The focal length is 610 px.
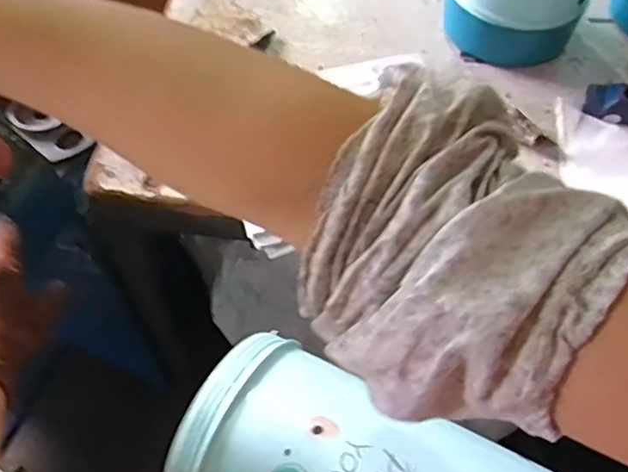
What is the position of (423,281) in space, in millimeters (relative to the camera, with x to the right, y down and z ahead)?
(35, 15, 197)

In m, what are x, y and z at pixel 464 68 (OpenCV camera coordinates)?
(0.179, -0.198, 0.741)

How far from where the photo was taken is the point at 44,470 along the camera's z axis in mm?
1098

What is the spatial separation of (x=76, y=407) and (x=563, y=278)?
1163mm

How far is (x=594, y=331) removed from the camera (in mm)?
191

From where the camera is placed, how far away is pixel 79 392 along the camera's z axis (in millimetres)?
1183

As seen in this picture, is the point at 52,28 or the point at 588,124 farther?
the point at 588,124

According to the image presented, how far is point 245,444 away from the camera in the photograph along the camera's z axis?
393 millimetres

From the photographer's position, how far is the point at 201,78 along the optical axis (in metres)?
0.227

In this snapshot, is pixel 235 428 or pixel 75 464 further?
pixel 75 464

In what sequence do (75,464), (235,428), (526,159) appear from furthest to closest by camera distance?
1. (75,464)
2. (526,159)
3. (235,428)

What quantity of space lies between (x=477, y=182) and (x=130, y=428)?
118.3 cm

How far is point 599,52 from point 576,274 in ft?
2.167

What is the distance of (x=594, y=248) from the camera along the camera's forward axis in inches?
7.86

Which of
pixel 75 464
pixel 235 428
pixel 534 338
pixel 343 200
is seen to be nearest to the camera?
pixel 534 338

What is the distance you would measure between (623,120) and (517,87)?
0.384ft

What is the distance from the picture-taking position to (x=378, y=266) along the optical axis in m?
0.210

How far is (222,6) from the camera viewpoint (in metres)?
0.803

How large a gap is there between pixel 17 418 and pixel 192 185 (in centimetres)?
103.4

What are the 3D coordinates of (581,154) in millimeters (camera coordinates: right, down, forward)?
(279, -84, 649)

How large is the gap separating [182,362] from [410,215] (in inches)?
28.39

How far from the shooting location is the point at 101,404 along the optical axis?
1.208 meters

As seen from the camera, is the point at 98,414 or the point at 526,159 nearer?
the point at 526,159
